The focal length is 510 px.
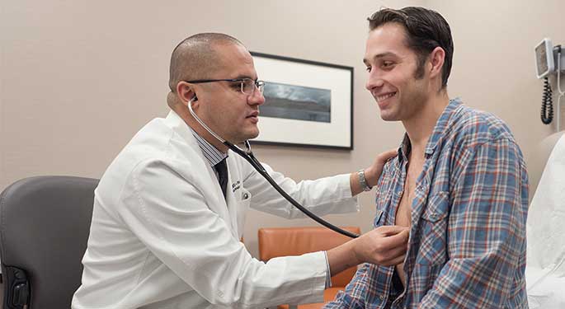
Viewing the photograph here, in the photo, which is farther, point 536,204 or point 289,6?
point 289,6

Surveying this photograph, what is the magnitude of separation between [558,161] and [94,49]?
2.11 metres

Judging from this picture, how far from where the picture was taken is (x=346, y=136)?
3057mm

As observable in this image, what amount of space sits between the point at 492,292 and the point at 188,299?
0.74m

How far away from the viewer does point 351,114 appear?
3.07 m

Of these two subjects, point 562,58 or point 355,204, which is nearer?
point 355,204

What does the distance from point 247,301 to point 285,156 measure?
1697mm

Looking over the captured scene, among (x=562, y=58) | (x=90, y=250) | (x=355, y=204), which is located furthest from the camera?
(x=562, y=58)

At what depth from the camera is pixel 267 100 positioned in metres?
2.82

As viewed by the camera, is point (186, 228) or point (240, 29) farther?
point (240, 29)

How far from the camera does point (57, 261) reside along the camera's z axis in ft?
4.78

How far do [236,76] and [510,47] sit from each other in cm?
191

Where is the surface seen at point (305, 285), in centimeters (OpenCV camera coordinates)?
(6, 32, 123)

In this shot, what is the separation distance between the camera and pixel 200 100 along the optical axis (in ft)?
4.84

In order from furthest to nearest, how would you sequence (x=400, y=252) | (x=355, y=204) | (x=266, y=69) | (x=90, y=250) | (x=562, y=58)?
(x=266, y=69)
(x=562, y=58)
(x=355, y=204)
(x=90, y=250)
(x=400, y=252)

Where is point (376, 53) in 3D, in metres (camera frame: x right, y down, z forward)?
(0.24, -0.26, 1.29)

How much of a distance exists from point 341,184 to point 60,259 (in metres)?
0.97

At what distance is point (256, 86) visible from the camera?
1534mm

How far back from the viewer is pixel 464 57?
3055mm

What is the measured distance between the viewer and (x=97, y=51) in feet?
8.10

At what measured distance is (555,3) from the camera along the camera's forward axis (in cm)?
252

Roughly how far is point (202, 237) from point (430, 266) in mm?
526

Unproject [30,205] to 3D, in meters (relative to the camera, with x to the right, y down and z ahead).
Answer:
(-0.71, 0.14, 1.43)
